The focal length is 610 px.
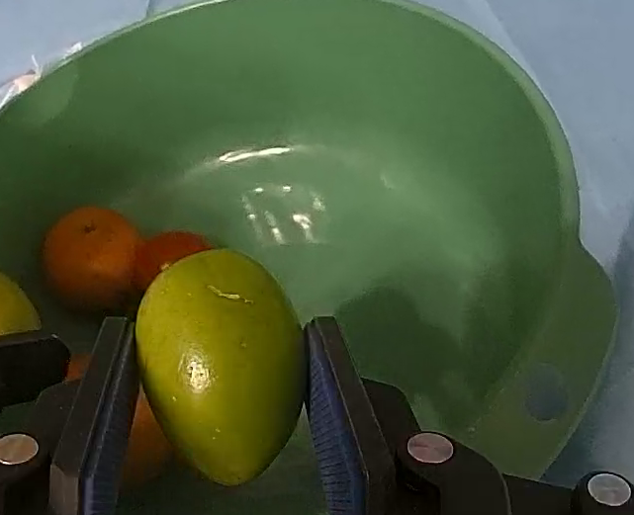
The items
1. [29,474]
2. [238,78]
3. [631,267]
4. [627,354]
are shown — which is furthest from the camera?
[238,78]

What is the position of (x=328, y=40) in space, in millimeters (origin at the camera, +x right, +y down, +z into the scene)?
(6, -82, 220)

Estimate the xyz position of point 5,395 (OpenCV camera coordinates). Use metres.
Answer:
(-0.068, 0.033, 0.121)

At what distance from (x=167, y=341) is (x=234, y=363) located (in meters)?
0.013

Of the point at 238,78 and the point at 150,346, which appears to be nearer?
the point at 150,346

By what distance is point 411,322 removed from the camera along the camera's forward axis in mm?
209

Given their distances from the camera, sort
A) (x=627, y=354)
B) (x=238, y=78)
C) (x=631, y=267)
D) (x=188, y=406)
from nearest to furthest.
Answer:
1. (x=188, y=406)
2. (x=627, y=354)
3. (x=631, y=267)
4. (x=238, y=78)

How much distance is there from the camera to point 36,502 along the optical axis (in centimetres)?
7.1

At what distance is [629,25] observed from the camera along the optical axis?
0.304 metres

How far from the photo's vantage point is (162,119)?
24.4 cm

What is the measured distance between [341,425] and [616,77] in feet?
0.869

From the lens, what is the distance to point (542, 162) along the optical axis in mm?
154

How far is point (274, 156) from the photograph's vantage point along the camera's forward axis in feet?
0.827

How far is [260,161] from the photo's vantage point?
0.830 feet

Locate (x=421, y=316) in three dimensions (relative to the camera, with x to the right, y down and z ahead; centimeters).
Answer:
(3.7, 2.1, 21.0)

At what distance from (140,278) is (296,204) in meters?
0.069

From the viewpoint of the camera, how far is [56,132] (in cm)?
22.3

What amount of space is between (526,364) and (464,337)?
0.085 meters

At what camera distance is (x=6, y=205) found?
21.1cm

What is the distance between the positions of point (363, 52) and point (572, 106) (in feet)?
0.387

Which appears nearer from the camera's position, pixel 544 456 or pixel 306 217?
pixel 544 456

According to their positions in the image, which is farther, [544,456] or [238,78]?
[238,78]

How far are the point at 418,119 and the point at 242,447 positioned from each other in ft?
0.496
